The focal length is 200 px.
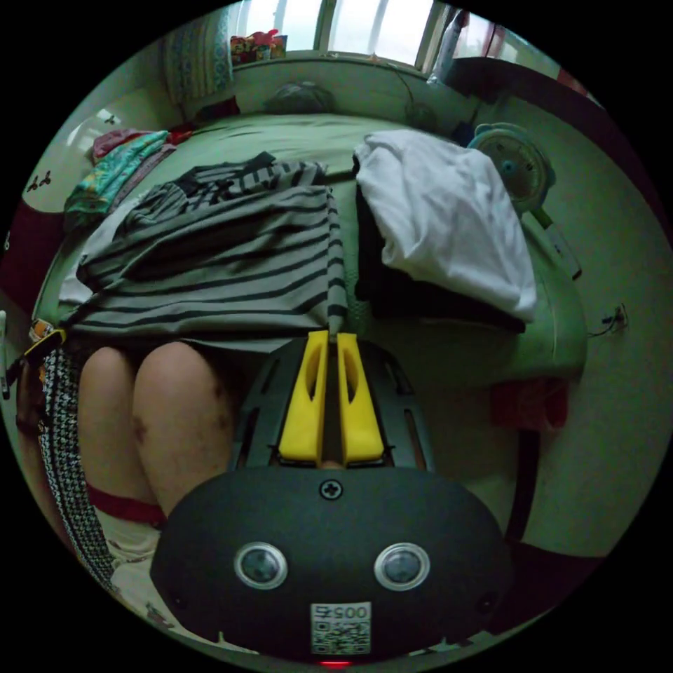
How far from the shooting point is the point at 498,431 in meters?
0.67

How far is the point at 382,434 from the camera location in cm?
6.7

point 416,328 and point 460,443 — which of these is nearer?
point 416,328

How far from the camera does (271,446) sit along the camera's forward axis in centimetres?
6.1

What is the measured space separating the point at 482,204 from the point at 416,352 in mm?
226

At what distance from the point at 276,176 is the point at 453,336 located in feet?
1.27

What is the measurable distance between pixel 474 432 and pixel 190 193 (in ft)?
4.04

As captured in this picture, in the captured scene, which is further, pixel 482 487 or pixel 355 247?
pixel 482 487

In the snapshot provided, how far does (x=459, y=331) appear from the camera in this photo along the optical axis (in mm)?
252

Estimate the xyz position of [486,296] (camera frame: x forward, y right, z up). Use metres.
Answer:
(0.157, 0.146, 0.043)

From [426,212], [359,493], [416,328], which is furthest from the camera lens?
[416,328]

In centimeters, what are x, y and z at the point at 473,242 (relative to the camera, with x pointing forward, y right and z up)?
(14.5, 12.8, 9.3)

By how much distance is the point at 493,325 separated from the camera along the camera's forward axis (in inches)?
8.66

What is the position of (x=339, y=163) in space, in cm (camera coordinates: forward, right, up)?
(37.5, 0.6, 44.5)

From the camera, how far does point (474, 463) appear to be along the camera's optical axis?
625mm

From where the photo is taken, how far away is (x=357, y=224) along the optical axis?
0.967ft

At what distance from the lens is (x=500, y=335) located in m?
0.26

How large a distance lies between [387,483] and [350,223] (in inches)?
13.48

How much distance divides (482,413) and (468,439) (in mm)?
134

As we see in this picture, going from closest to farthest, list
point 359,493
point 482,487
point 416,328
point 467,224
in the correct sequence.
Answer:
1. point 359,493
2. point 467,224
3. point 416,328
4. point 482,487

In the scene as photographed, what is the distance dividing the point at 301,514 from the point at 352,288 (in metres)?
0.25

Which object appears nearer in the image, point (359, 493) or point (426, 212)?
point (359, 493)

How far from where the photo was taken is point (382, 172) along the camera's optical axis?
15.2cm
